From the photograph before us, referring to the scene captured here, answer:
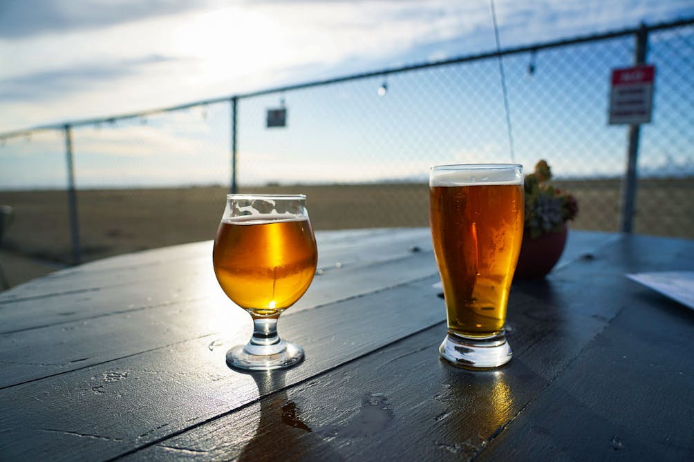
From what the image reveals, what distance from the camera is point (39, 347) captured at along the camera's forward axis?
59 cm

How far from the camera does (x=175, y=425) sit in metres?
0.39

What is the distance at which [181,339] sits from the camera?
24.7 inches

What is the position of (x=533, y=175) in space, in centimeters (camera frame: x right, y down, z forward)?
(40, -12, 101)

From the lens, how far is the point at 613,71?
8.35 ft

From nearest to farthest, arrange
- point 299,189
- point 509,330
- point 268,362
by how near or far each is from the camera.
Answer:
point 268,362, point 509,330, point 299,189

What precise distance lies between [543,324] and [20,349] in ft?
2.29

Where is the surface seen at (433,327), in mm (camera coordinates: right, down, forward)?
(122, 138, 674)

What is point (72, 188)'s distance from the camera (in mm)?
5430

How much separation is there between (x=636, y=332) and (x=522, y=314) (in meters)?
0.15

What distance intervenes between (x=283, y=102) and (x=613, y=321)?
3808 mm

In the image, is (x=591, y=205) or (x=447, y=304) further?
(x=591, y=205)

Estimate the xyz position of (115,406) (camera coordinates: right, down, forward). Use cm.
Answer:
(-21, 16, 43)

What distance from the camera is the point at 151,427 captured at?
0.39m

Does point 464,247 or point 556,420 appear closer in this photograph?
point 556,420

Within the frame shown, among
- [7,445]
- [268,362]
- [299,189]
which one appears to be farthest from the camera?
[299,189]

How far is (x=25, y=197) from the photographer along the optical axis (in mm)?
28828

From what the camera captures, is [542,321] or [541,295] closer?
[542,321]

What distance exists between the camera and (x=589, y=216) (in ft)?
34.2

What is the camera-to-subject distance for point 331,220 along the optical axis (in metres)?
12.0

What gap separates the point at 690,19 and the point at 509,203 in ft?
9.10

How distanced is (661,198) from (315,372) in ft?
55.6

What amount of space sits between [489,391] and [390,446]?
5.7 inches
